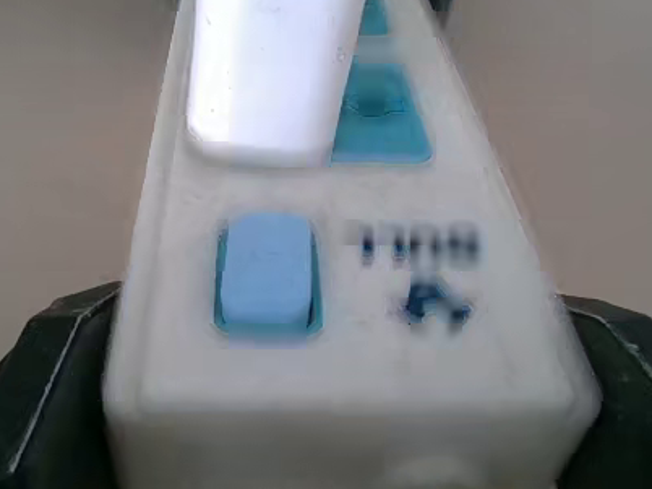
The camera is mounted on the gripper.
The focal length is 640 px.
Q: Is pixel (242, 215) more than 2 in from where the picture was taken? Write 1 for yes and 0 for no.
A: 1
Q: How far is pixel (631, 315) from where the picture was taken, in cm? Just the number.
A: 7.9
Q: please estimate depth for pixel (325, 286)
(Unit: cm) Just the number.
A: 7.8
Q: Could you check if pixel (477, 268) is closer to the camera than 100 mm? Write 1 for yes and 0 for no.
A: 1
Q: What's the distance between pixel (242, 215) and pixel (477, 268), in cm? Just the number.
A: 3.1
